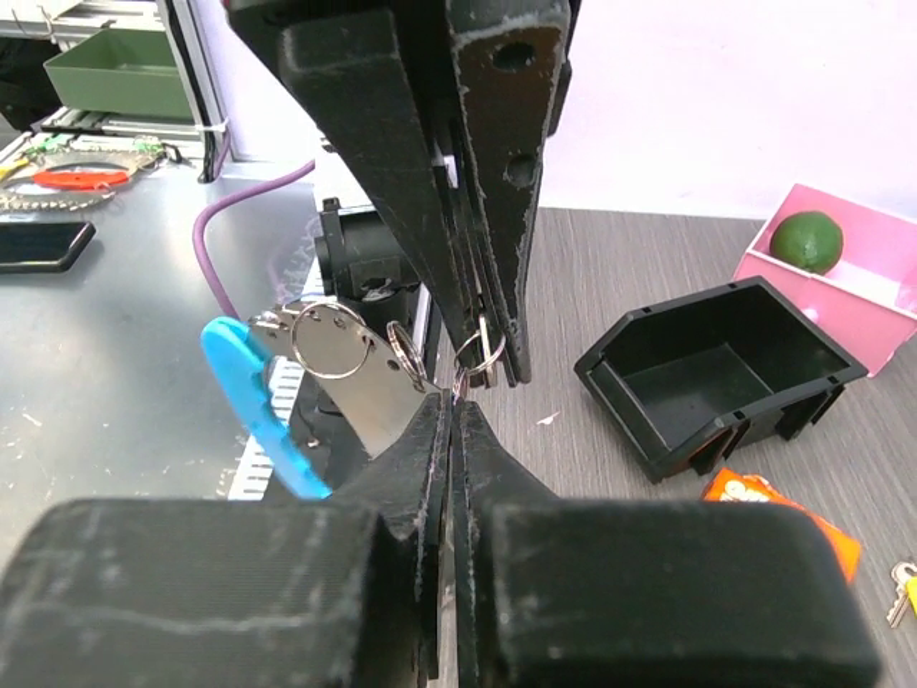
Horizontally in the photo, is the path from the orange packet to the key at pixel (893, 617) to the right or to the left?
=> right
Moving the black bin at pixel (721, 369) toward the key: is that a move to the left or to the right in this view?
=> right
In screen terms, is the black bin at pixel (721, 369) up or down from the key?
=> up
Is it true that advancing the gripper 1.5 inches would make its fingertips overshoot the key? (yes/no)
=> yes
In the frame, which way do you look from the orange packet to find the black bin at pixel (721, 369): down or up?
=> up
